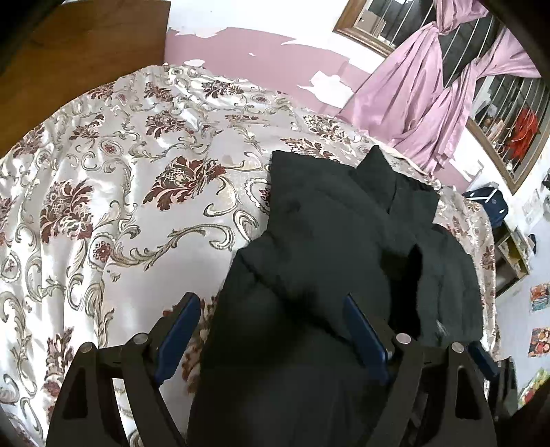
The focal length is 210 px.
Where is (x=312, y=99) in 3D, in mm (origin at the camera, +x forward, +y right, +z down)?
(881, 207, -700)

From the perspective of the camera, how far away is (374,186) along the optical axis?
0.350 metres

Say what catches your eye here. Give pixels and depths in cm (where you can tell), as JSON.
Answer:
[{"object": "pink curtain", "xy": [429, 86]}, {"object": "shiny floral bedspread", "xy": [113, 179], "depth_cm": 31.2}, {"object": "wooden headboard", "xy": [79, 44]}, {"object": "black padded jacket", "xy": [330, 248]}]

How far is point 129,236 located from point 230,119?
0.484 meters

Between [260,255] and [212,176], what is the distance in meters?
0.148

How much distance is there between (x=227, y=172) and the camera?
27.2cm

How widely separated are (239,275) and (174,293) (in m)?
0.059

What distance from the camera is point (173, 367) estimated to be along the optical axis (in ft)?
0.223

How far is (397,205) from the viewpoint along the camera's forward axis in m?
0.353

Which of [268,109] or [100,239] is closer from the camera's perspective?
[100,239]

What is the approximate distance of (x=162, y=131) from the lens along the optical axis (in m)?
0.443

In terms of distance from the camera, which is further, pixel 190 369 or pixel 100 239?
pixel 100 239

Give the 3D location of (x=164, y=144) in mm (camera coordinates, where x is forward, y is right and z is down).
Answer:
(416, -249, -222)

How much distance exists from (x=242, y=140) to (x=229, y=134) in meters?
0.030

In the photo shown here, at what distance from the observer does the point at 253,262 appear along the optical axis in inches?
6.98

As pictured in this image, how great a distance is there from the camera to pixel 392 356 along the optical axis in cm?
6.1

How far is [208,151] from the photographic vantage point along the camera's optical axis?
1.086ft

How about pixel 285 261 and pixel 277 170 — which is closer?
pixel 285 261
